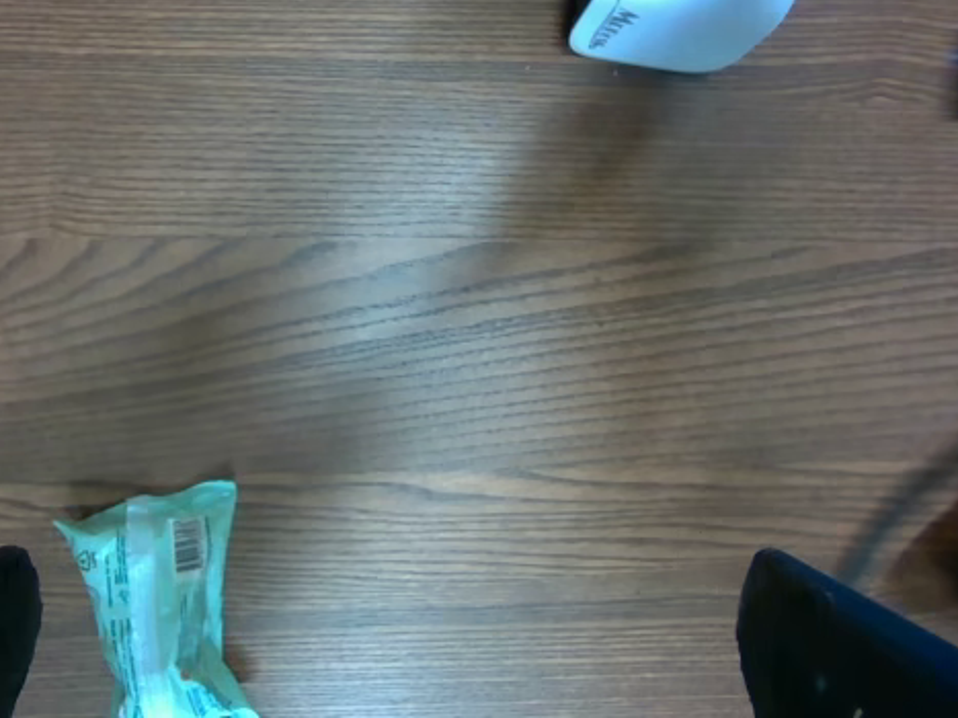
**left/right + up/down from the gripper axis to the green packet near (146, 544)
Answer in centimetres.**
10.8 left / 14.4 down

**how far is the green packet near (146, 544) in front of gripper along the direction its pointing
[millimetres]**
166

